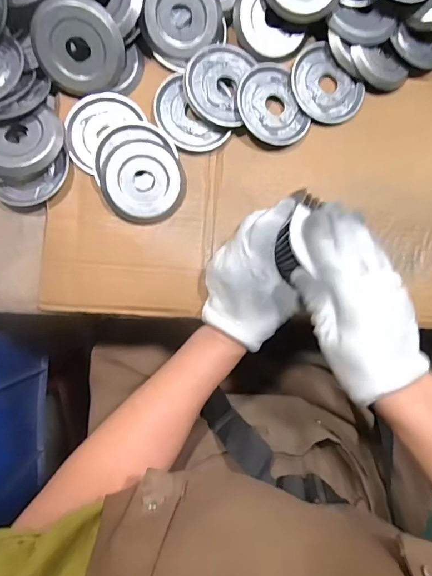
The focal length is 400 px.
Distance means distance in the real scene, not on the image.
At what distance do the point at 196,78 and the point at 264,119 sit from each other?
0.083 m

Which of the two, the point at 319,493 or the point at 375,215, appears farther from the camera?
the point at 375,215

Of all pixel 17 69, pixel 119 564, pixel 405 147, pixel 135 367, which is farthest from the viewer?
pixel 135 367

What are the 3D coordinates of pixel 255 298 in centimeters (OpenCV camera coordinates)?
(3.7, 1.0, 36.7)

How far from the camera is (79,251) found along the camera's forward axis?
42.1 cm

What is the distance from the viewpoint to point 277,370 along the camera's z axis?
524 mm

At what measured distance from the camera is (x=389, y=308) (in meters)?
0.326

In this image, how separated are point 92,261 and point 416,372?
1.067ft

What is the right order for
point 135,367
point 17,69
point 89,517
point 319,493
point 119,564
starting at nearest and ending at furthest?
point 119,564 < point 89,517 < point 319,493 < point 17,69 < point 135,367

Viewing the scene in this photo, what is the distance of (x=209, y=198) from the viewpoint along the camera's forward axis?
1.427ft

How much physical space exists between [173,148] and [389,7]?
0.285 m

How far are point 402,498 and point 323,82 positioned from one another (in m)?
0.489

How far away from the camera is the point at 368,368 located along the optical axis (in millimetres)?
303

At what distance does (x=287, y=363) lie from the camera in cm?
51.9

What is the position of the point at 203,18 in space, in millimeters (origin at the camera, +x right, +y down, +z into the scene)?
(-12, -283, 410)

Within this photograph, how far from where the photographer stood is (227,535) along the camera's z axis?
242 millimetres

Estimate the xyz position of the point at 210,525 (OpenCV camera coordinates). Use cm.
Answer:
(-0.3, 14.6, 24.9)

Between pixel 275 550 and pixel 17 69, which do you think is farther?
pixel 17 69

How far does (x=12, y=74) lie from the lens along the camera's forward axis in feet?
1.300

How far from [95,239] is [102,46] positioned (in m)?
0.190

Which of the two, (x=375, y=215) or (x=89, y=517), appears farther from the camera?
(x=375, y=215)

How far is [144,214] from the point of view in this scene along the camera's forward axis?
42.0cm

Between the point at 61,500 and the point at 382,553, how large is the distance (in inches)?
8.89
